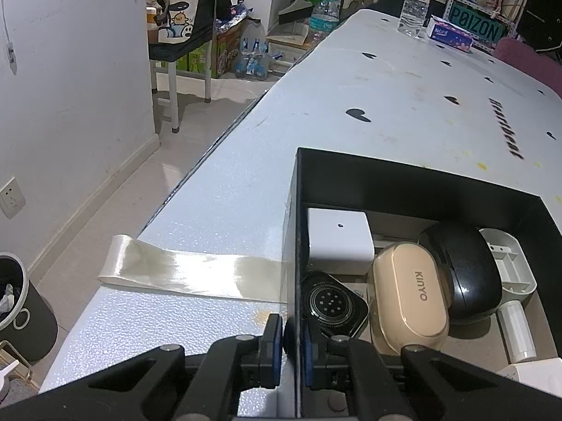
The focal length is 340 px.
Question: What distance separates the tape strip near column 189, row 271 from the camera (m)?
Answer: Its depth is about 0.210 m.

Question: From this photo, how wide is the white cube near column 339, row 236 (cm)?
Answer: Probably around 4.3 cm.

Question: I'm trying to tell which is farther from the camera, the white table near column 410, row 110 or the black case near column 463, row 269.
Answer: My answer is the white table.

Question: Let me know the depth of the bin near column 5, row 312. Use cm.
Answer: The camera is 66.0 cm from the bin near column 5, row 312.

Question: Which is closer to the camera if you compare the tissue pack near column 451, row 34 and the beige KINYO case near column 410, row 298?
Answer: the beige KINYO case

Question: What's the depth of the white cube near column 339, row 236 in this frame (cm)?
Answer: Maybe 21.3 cm.

